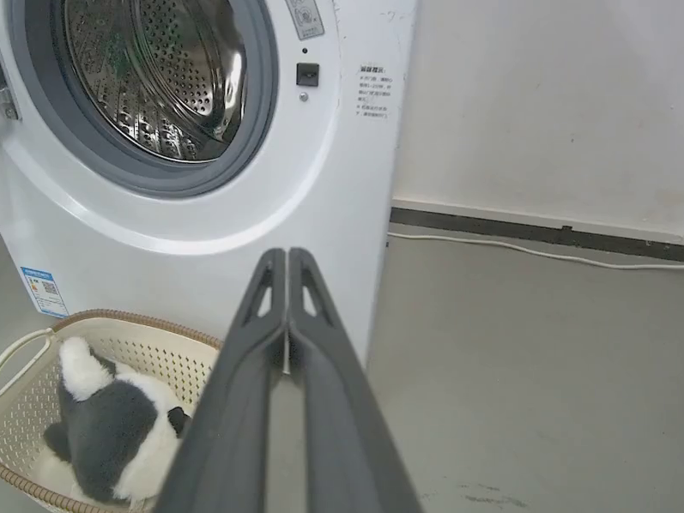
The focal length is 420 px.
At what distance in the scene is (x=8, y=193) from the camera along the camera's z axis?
54.7cm

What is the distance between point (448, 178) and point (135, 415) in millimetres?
795

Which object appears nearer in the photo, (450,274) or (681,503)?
(681,503)

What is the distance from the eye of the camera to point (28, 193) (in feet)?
1.77

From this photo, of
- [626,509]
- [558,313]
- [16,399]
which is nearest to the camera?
[16,399]

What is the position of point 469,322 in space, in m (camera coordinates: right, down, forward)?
(0.231, 0.121, 0.829)

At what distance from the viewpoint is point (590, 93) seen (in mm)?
845

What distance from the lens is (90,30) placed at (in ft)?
1.70

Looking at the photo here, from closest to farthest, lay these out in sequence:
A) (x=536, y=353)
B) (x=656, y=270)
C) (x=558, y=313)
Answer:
(x=536, y=353), (x=558, y=313), (x=656, y=270)

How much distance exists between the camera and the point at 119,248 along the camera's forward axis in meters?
0.56

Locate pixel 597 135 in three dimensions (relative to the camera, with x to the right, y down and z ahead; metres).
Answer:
(0.500, -0.240, 0.889)

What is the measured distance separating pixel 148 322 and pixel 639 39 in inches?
37.40

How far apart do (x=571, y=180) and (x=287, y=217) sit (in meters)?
0.72

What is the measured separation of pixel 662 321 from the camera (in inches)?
33.74

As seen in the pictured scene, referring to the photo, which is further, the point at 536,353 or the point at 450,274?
the point at 450,274

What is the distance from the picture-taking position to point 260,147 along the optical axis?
46.2 centimetres

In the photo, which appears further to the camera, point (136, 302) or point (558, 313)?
point (558, 313)

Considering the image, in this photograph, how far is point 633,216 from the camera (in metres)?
0.97

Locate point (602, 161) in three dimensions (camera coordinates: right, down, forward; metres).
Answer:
(0.522, -0.194, 0.915)

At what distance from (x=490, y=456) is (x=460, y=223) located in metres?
0.56

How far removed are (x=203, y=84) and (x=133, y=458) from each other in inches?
25.73

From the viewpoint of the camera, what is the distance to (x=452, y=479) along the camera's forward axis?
23.40 inches

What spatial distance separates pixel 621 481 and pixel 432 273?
45.9 cm
